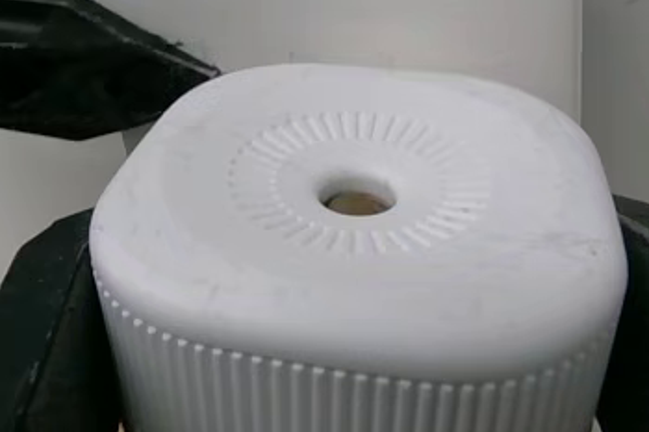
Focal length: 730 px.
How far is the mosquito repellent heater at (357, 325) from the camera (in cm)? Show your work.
Real size ≈ 4.9 cm
Opposite edges: (106, 325), (616, 325)
Apparent size = 616 - 106 = 510 px
Distance from the camera = focal length * real size / apparent size = 730 * 4.9 / 510 = 7.0 cm
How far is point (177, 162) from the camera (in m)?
0.086
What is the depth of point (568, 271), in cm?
6.8
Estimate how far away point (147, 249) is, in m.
0.071
